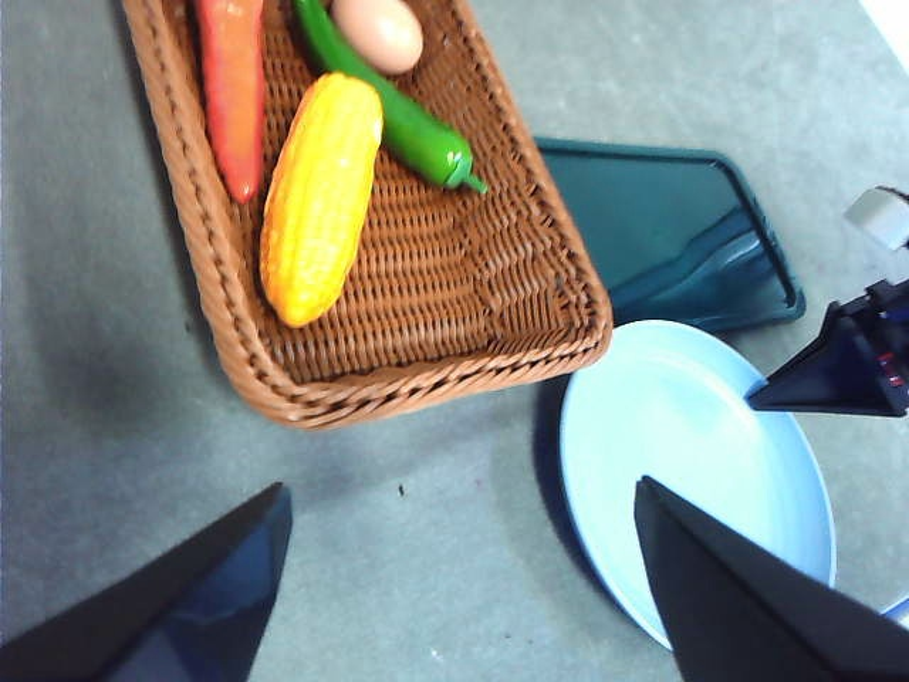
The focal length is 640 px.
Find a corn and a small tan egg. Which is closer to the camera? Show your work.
Corn: pixel (323, 195), depth ≈ 30.1 cm
Small tan egg: pixel (377, 33), depth ≈ 38.6 cm
Comparison: 30.1 < 38.6
Answer: corn
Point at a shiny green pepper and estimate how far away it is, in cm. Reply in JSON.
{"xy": [396, 115], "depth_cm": 36.9}
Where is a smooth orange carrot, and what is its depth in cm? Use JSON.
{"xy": [232, 87], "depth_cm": 31.6}
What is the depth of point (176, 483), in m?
0.27
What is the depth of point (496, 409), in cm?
35.9
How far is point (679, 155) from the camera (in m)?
0.55
